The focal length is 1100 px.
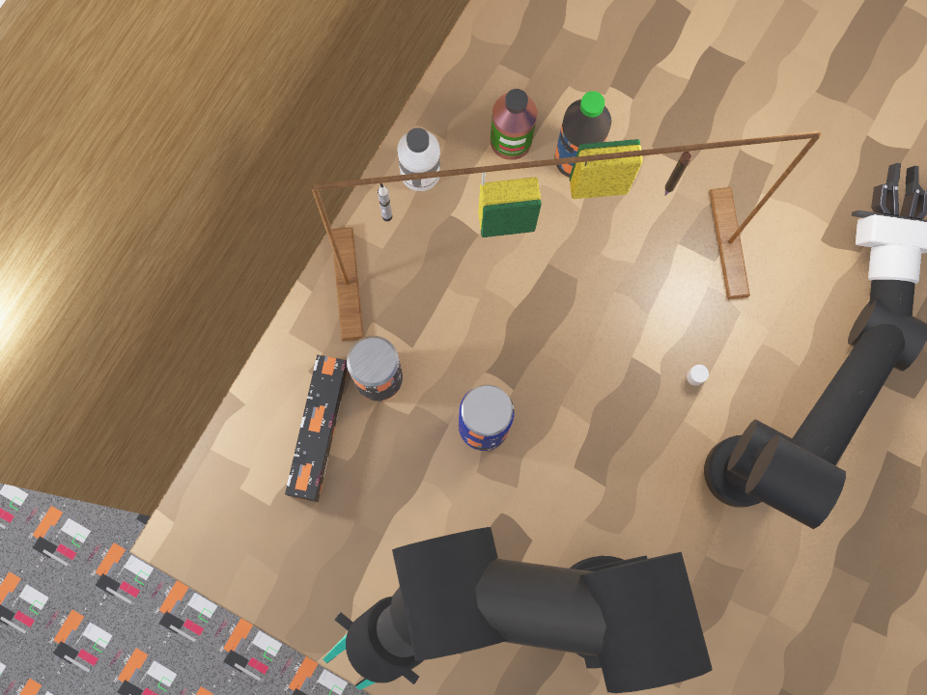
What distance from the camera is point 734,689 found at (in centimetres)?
143.1

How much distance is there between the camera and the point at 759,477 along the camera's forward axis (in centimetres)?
115.5

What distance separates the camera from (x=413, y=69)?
235.7 centimetres

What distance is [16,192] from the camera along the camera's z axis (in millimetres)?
1163

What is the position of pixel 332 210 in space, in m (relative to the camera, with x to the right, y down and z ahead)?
(-0.277, -0.289, 2.337)

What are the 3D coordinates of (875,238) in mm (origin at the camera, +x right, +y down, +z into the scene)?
(542, -143, 1452)

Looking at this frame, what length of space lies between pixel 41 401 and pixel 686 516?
0.88 m

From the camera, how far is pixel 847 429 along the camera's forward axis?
4.064ft

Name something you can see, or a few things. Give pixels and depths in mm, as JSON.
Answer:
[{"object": "can", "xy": [375, 368], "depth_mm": 1390}, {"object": "sponge", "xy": [605, 170], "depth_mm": 1202}]

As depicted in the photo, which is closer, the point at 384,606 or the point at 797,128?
the point at 384,606

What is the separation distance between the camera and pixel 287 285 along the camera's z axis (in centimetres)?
230.6

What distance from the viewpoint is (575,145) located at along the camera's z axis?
146.4cm

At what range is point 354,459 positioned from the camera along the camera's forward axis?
1.49 meters

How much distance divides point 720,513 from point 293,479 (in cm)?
57.1

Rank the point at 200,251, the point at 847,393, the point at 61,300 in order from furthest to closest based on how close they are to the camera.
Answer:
the point at 200,251 → the point at 61,300 → the point at 847,393

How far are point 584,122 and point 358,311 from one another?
39.7cm

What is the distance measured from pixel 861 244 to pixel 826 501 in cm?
48.8

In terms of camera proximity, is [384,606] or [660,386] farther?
[660,386]
